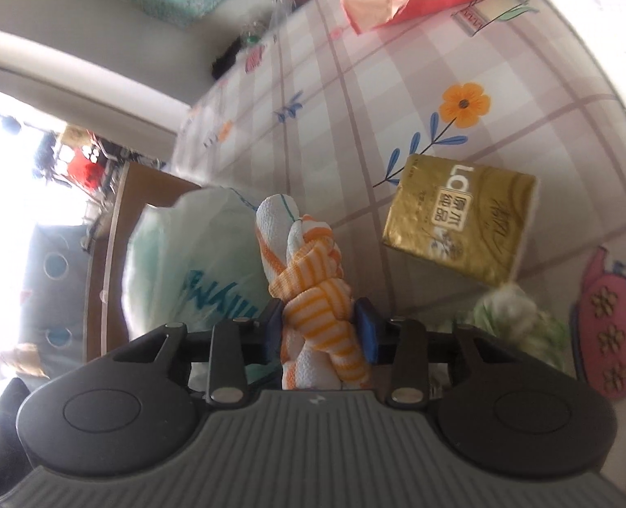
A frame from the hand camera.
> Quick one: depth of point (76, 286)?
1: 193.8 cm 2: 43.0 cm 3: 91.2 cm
1
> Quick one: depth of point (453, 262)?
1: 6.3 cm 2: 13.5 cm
2
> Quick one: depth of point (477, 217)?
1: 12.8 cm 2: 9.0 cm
1
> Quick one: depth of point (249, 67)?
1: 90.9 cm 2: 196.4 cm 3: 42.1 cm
3
